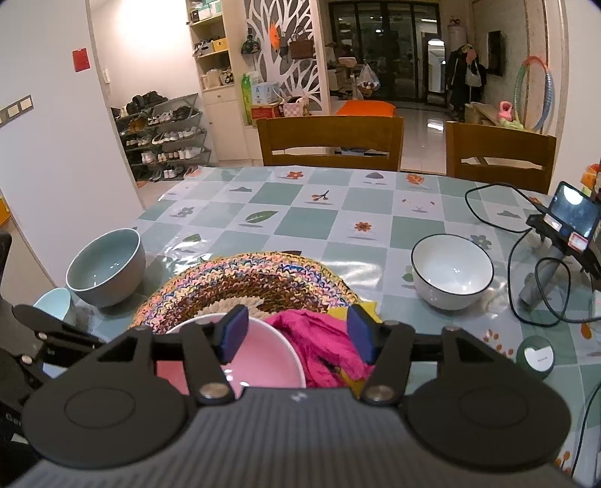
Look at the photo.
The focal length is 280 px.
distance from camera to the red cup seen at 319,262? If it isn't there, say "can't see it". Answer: can't see it
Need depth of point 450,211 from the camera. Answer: From where the picture was taken, point 450,211 is about 0.489 m away.
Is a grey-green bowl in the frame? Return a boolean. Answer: true
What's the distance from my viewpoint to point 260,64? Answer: The estimated depth of point 260,64 from the camera is 2.280 m.
